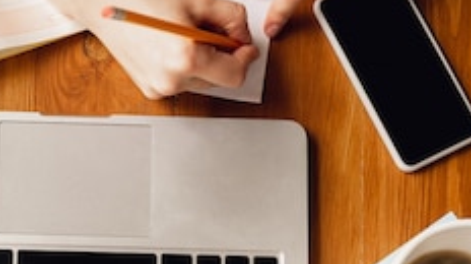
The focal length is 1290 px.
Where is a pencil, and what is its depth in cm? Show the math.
Pixel: (171, 27)
Edges: (104, 9), (240, 45)
Span in the image = sqrt((240 - 104)^2 + (45 - 9)^2) = 141 px
Physical span ≈ 8.5 cm
Depth = focal length * physical span / span in the image = 1290 * 8.5 / 141 = 77.8 cm
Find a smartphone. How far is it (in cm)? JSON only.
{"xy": [398, 70], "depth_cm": 84.9}
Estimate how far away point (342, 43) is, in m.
0.85
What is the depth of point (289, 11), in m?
0.83
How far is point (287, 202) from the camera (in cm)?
83.0
